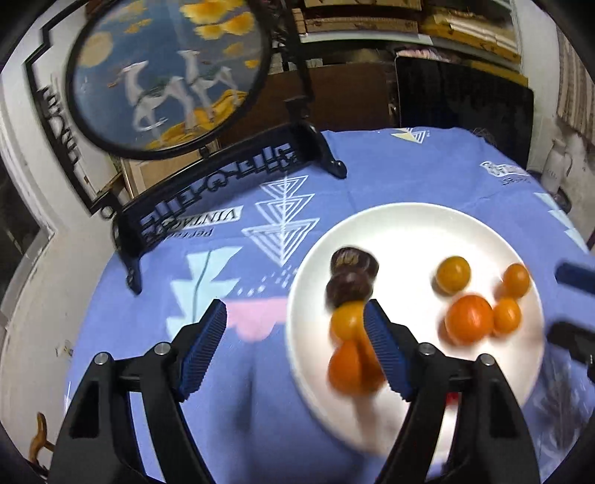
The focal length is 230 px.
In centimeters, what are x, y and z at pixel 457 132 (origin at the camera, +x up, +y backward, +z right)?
(29.4, -43.1, 42.8)

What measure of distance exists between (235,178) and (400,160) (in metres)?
0.297

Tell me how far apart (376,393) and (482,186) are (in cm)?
35.0

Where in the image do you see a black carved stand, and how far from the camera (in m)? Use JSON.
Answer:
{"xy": [171, 70], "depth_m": 0.203}

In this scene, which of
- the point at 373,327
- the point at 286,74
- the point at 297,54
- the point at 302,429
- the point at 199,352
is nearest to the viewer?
the point at 199,352

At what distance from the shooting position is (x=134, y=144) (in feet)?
0.771

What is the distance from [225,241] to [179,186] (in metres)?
0.116

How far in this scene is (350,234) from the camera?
9.27 inches

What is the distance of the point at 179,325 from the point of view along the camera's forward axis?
227mm

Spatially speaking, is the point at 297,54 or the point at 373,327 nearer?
the point at 373,327

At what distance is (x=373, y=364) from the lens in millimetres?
127

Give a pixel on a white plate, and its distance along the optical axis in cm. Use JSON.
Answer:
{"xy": [402, 223], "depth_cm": 24.0}

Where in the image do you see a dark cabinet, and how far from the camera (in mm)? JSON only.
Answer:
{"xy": [461, 96], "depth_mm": 681}

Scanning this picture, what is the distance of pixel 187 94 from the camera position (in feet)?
0.775

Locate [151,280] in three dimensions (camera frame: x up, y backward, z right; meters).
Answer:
(-0.053, -0.285, -0.208)

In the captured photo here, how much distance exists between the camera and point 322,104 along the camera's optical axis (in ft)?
2.927

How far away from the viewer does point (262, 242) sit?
293mm

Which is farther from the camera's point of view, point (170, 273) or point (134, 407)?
point (170, 273)

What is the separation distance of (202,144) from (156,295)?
22.1 cm

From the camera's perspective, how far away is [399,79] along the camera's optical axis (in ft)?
2.330
